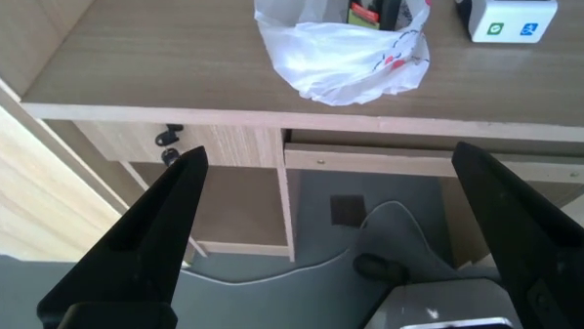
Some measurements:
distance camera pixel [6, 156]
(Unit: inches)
19.2 inches

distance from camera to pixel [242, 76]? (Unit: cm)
42.2 centimeters

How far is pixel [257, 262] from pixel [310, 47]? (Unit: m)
0.778 meters

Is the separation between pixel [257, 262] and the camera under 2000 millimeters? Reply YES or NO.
YES

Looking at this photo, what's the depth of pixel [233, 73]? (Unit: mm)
426 millimeters

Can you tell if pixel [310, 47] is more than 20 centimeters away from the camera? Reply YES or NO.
YES

